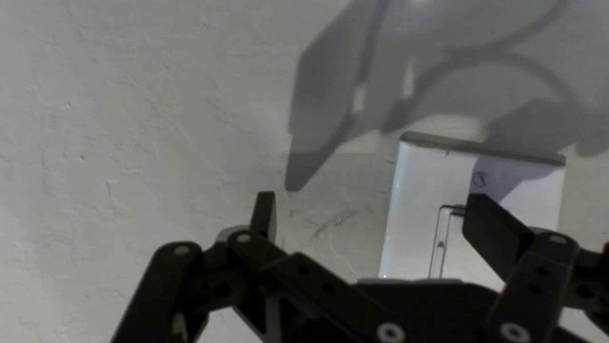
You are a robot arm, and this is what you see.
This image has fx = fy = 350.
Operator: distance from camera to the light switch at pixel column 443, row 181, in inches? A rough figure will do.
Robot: 7 inches.
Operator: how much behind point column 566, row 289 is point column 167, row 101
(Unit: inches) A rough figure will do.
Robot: 4 inches.
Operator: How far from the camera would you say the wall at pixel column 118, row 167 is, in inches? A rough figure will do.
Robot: 7 inches.
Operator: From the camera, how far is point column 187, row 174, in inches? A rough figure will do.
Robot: 7 inches.
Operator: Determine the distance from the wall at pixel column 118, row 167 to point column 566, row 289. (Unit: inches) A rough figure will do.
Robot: 8 inches.
